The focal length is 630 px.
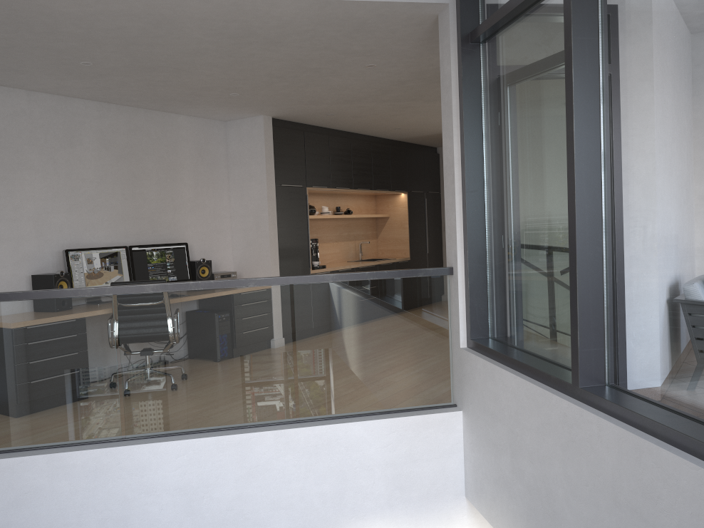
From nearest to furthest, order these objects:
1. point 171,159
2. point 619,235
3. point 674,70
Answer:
1. point 674,70
2. point 619,235
3. point 171,159

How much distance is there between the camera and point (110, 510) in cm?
357

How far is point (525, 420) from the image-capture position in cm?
309

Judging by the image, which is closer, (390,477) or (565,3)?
(565,3)

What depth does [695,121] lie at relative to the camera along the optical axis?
2.11 m

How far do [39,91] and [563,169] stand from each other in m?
4.78

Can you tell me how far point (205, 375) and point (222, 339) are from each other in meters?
0.24

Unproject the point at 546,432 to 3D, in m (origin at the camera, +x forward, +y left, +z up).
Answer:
(2.89, -0.89, -0.77)

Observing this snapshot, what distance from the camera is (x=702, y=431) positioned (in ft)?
6.80

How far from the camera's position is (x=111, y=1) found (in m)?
3.55

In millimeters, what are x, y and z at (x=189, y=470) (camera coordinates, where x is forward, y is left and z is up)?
(3649, 934, -1192)

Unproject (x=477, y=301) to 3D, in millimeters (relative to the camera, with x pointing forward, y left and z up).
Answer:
(3875, -768, -232)

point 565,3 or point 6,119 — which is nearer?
point 565,3

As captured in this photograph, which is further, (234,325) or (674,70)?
(234,325)

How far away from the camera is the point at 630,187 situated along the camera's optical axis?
2458 mm

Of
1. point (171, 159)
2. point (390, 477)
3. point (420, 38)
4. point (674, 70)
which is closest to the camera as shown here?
point (674, 70)

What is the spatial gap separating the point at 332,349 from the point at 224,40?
7.40 feet

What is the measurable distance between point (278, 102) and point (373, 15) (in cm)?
274

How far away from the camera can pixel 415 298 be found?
3.96 m

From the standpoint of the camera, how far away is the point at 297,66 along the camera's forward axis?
5151 mm

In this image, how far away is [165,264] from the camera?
21.8ft

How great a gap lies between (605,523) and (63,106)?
558 centimetres

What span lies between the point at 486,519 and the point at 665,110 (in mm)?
2500
